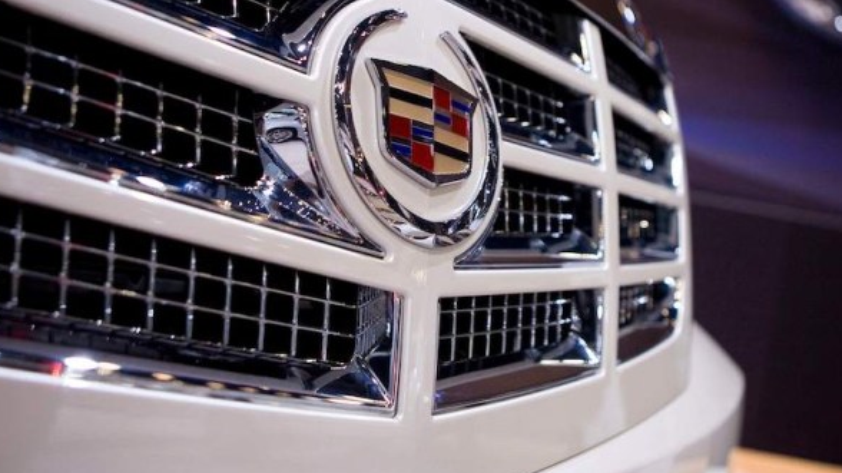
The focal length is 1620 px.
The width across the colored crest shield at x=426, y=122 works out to 9.2 cm.
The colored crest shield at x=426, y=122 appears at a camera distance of 109.9 cm.
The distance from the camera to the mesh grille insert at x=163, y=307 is 99.0 cm.
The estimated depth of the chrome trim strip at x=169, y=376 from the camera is 96.2 cm.
